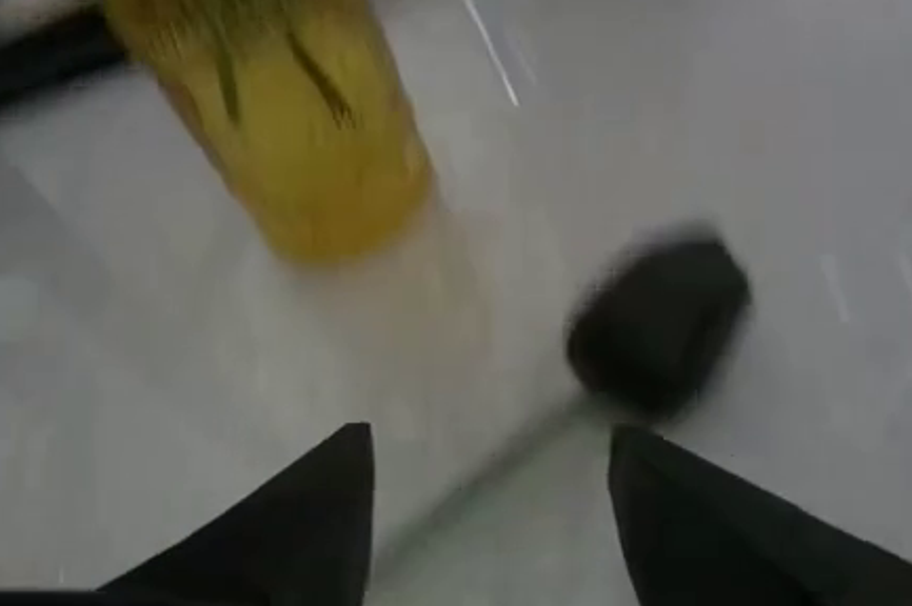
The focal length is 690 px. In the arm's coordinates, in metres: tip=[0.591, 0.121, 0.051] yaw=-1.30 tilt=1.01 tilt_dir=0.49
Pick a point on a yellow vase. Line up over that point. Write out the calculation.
Yellow vase: at (270, 87)
Where the gripper would land: (557, 545)
Gap right in the image ≈ -0.051 m
Gap up in the image ≈ 0.102 m
Image right, in the arm's axes = (cos(yaw), sin(yaw)) = (cos(-1.30), sin(-1.30)) = (0.267, -0.964)
Image up, in the arm's axes = (-sin(yaw), cos(yaw)) = (0.964, 0.267)
Move = gap right * image right + gap up * image up = -0.051 * (0.267, -0.964) + 0.102 * (0.964, 0.267) = (0.085, 0.076) m
Target = tip + move = (0.591, 0.121) + (0.085, 0.076) = (0.676, 0.197) m
Length of the move = sqrt(0.085^2 + 0.076^2) = 0.114 m
Already lined up (within 0.02 m)? 0.114 >= 0.02, so no
